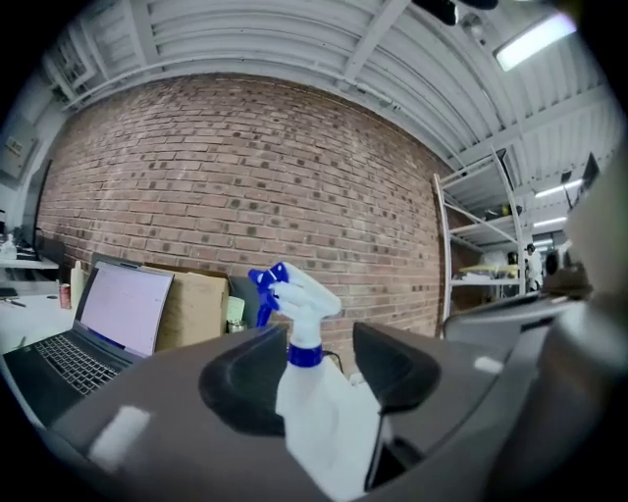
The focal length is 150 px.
The distance from the camera to the surface at (439, 149) is 130.5 cm.
The camera is separated from the surface at (239, 261) by 57.7 cm.
The camera sees the surface at (294, 205) at a depth of 67.3 cm.
Going straight from the surface at (439, 149) to the surface at (294, 205) covers 204.6 cm.
Measured from the camera, the surface at (432, 262) is 98.5 cm away.
From where the picture was taken, the surface at (195, 239) is about 52.4 cm away.
From the surface at (432, 262) to the surface at (194, 138) it is 174.5 cm.
The surface at (278, 229) is at a depth of 63.9 cm.
